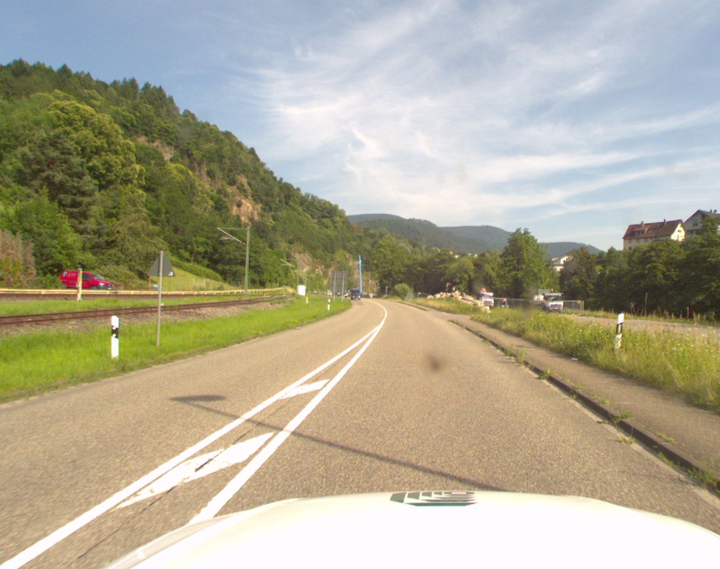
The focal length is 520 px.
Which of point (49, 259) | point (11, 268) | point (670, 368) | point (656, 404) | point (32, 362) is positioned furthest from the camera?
point (49, 259)

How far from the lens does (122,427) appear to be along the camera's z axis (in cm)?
677

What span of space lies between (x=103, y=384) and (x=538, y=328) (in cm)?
1326

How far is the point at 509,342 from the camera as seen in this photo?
1597 centimetres

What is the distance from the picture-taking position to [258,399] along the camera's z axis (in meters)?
8.37

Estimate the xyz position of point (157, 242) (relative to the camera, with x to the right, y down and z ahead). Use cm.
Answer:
(-2930, -611, 8156)

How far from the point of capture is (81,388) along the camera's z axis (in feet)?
31.8

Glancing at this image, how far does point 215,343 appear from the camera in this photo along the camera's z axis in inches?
652

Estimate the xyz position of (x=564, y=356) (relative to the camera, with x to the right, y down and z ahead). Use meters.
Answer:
(5.14, 1.75, 12.21)

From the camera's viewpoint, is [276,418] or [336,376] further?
[336,376]

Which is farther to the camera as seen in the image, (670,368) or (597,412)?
(670,368)

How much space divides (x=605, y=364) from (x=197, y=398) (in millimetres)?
7623

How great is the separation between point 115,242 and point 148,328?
69.5 metres

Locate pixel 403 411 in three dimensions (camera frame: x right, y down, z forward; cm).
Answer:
(64, 171, 696)

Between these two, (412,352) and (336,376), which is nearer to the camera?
(336,376)

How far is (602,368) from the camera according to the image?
9.84 m

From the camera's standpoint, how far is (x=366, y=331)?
2403 centimetres

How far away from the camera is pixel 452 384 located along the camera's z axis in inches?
353

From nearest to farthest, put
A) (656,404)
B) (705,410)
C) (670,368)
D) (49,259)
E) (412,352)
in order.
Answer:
(705,410) < (656,404) < (670,368) < (412,352) < (49,259)

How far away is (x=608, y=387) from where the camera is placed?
25.6ft

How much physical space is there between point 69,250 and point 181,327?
94.7 ft

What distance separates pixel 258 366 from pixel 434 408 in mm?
6141

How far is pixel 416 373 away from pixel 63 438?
616cm
